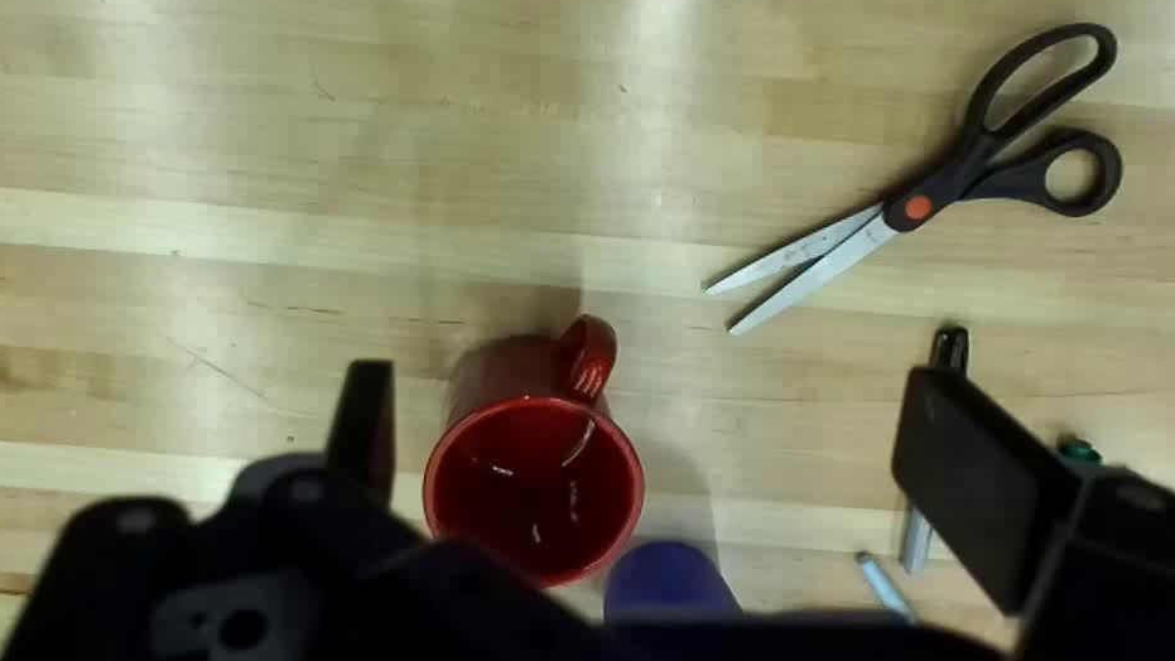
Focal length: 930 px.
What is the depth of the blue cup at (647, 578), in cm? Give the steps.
Real size ≈ 5.8 cm
Edge pixels: (604, 580), (721, 576)
Apparent size = √((721 - 604)² + (580 - 576)²) = 117 px
Depth = focal length · real size / apparent size = 930 · 5.8 / 117 = 46.1 cm
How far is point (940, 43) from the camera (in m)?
0.402
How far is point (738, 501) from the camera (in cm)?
47.3
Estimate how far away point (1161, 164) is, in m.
0.418
